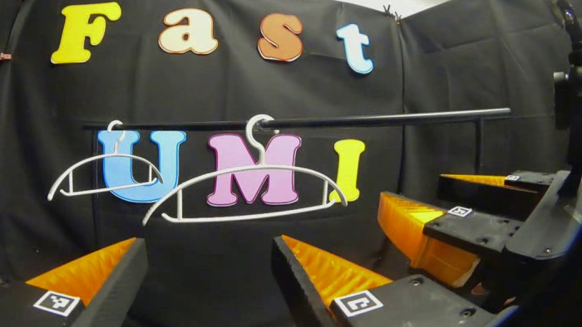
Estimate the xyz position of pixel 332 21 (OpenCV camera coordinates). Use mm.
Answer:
(240, -713, 1056)

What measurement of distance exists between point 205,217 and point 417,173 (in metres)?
0.93

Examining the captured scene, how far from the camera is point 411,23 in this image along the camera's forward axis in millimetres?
1060

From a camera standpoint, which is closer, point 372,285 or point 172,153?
point 372,285

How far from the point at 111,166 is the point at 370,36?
50.21 inches

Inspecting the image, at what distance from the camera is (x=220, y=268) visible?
38.08 inches

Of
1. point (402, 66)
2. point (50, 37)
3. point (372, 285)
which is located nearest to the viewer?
point (372, 285)

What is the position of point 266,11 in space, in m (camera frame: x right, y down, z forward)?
(-0.065, -0.740, 0.975)

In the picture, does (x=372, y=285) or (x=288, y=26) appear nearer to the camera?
(x=372, y=285)

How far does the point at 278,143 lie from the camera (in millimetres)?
1007

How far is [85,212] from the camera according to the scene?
0.77 meters

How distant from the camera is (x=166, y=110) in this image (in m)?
0.87

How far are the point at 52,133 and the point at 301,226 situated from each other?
3.462 feet

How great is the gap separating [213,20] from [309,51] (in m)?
0.43

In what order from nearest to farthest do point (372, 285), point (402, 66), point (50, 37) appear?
point (372, 285)
point (50, 37)
point (402, 66)

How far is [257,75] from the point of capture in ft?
3.20

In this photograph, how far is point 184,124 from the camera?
18.57 inches

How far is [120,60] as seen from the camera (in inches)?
30.47

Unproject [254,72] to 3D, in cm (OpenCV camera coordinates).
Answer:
(-13.3, -40.0, 97.1)

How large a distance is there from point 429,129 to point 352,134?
1.223 ft

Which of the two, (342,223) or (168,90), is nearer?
(168,90)

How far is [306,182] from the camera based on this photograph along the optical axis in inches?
41.58

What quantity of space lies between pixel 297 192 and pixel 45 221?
1030mm
